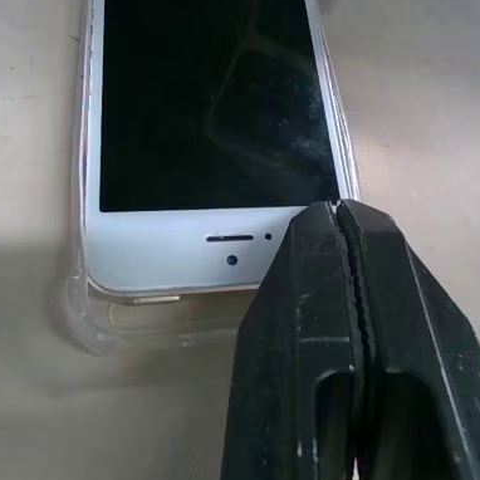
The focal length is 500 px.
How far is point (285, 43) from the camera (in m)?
0.127
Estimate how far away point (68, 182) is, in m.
0.100
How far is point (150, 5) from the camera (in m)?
0.123
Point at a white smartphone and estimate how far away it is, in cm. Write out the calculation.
Location: (218, 136)
Edges: (91, 94), (332, 94)
Span in pixels = 332 - 91 = 241 px
Actual span ≈ 5.5 cm
Distance = focal length × actual span / span in pixels = 500 × 5.5 / 241 = 11.4 cm
